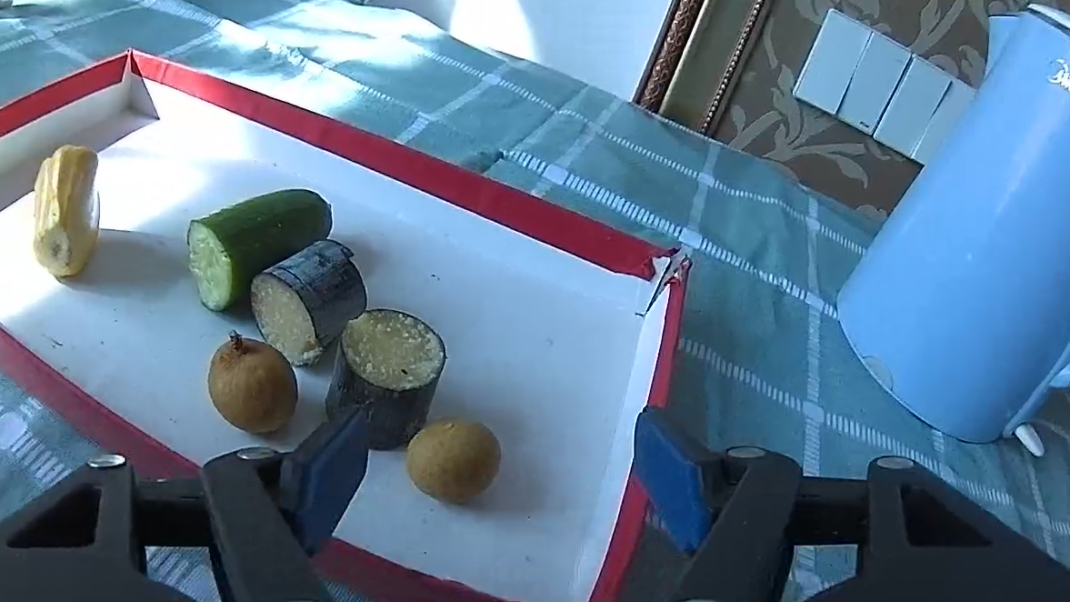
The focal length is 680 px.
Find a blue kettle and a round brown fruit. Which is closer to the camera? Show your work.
Blue kettle: pixel (975, 305), depth ≈ 29.9 cm
Round brown fruit: pixel (455, 456), depth ≈ 20.0 cm
Comparison: 20.0 < 29.9
Answer: round brown fruit
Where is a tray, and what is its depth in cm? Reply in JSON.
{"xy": [555, 313], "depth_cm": 29.7}
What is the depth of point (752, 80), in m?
0.577
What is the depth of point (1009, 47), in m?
0.287
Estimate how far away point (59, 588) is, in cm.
5.2
